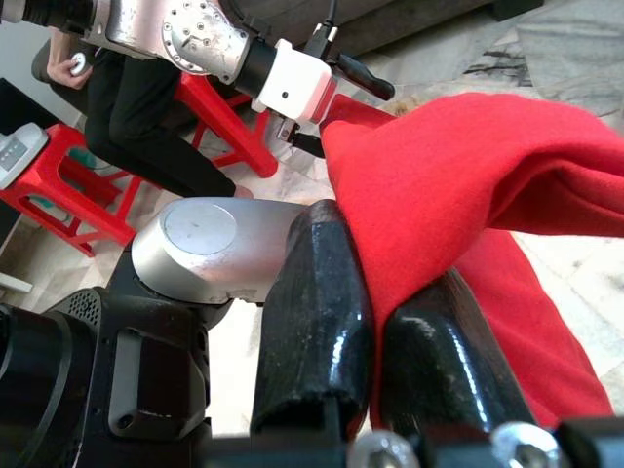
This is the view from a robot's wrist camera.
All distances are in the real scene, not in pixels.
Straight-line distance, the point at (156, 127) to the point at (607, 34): 1125 millimetres.
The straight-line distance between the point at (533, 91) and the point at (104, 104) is 1092 millimetres.
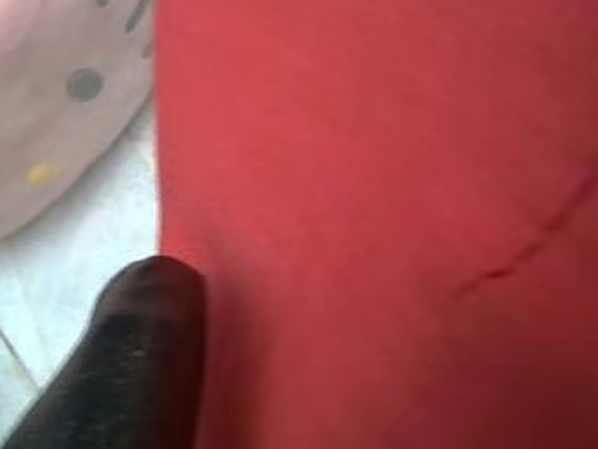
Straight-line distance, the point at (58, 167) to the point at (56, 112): 75 millimetres.
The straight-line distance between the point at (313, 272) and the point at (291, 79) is 22 millimetres.
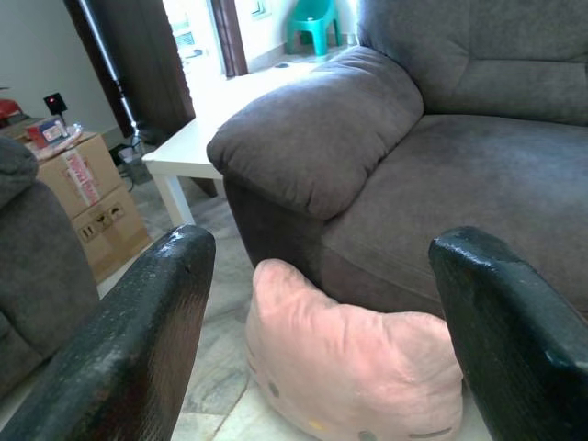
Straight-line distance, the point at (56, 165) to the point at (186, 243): 1089 millimetres.
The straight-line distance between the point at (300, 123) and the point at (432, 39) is 461 millimetres.
